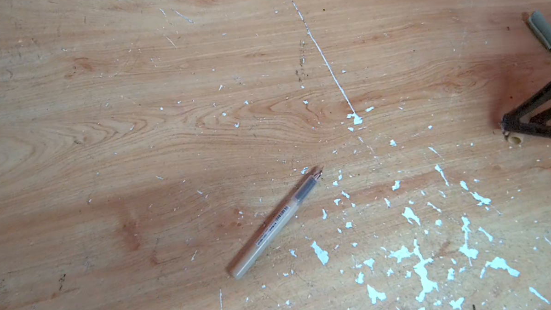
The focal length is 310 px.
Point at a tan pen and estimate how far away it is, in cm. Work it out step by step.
Location: (288, 207)
Opposite edges: (232, 275), (319, 169)
Size in the image = sqrt((319 - 232)^2 + (275 - 169)^2) = 137 px
Actual size: about 12.2 cm
Depth = focal length * actual size / size in the image = 310 * 12.2 / 137 = 27.6 cm
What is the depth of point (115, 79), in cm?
32.8
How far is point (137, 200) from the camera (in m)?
0.281
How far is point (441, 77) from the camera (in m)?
0.372
